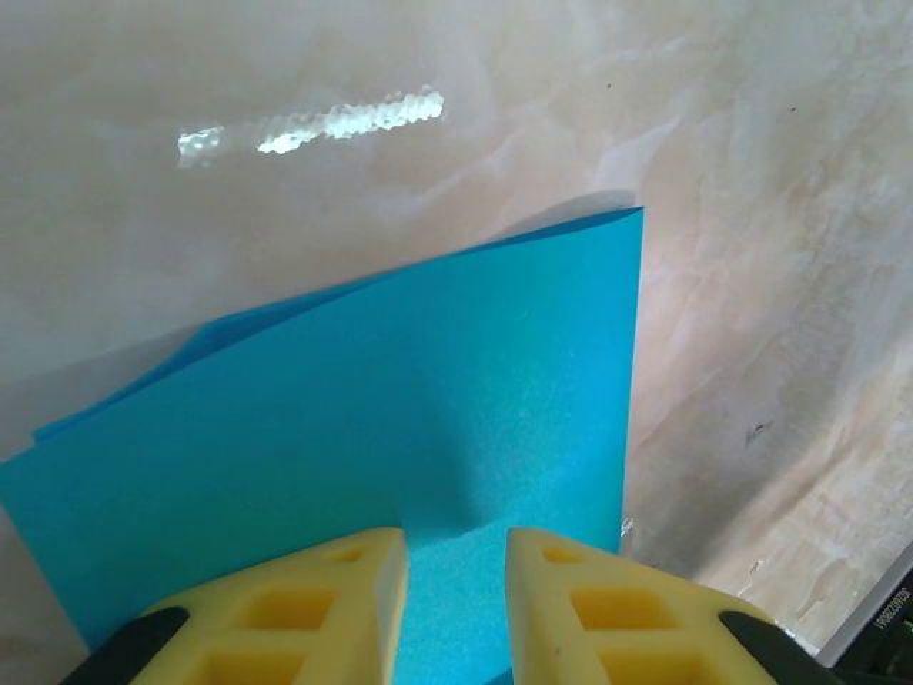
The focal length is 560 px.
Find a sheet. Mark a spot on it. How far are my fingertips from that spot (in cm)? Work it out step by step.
Where the fingertips would meet: pixel (452, 552), depth ≈ 9.4 cm
Sheet: pixel (430, 371), depth ≈ 8.2 cm
Forward = object depth − fingertip depth = 8.2 − 9.4 = -1.2 cm
Right of the fingertips ≈ -0.3 cm
Down from the fingertips ≈ -3.1 cm
Distance = √(forward² + right² + down²) = √((-1.2)² + (-0.3)² + (-3.1)²) = 3.3 cm
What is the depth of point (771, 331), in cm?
14.5
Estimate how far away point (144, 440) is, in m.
0.062
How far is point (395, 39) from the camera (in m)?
0.065
